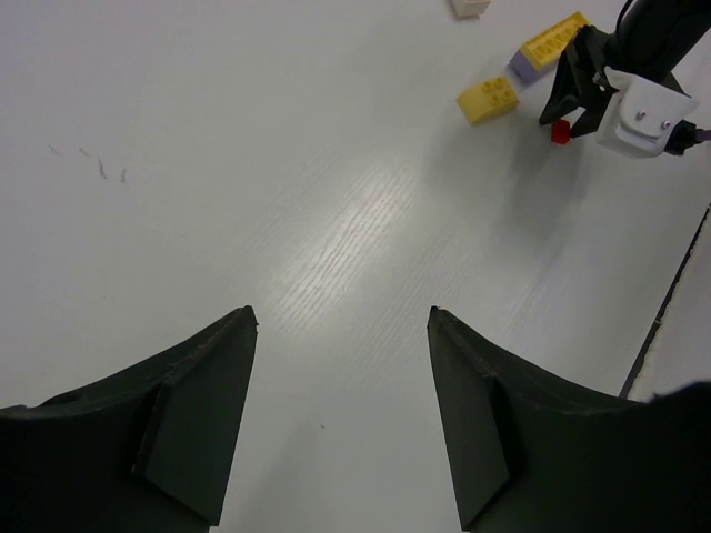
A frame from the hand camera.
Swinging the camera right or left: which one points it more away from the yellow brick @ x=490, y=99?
left
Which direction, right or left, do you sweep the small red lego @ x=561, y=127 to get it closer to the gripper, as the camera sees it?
left
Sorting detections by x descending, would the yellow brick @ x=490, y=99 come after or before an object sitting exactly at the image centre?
before
